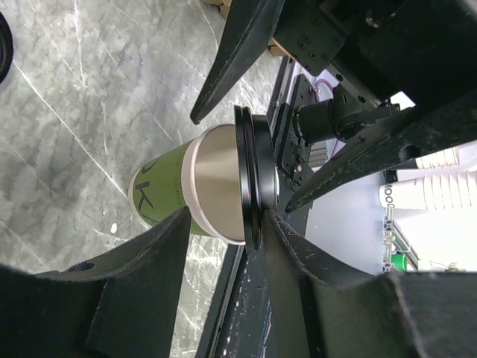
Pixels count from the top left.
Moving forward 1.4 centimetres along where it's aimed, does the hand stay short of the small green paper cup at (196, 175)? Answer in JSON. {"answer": true}
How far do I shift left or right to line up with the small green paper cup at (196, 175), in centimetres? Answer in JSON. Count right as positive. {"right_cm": -1.9}
